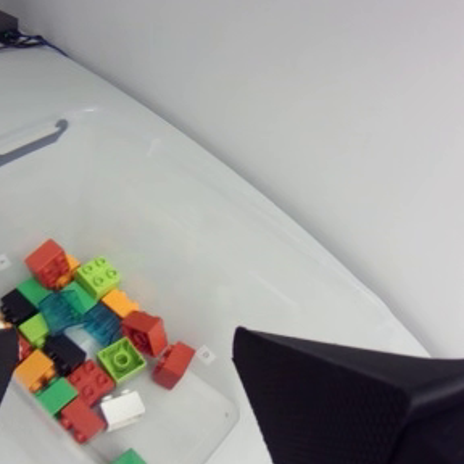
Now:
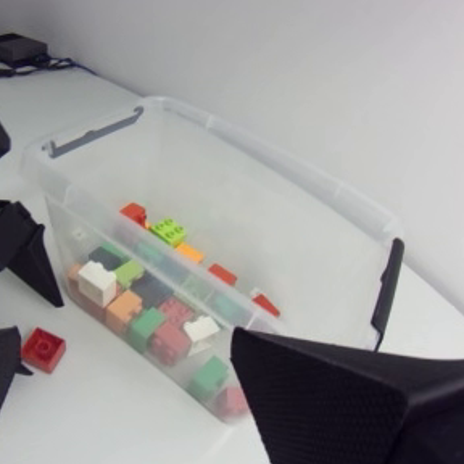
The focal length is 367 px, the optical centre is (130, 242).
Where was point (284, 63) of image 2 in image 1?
[274, 61]
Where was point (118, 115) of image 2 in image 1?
[35, 132]
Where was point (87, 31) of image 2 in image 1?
[60, 7]
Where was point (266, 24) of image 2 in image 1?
[257, 13]
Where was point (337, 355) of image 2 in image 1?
on the gripper
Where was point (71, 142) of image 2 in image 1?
out of view
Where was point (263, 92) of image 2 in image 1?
[246, 92]
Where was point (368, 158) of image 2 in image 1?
[363, 185]
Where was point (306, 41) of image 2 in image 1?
[304, 37]
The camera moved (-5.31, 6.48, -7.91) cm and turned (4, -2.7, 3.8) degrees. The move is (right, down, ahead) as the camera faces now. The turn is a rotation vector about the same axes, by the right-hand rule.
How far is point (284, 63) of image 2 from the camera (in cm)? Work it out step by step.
Same point in image 1: (274, 61)
Lens distortion: too large to triangulate
Depth: about 52.3 cm
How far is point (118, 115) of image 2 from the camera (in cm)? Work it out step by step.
Same point in image 1: (35, 132)
Lens distortion: too large to triangulate
Depth: about 34.1 cm
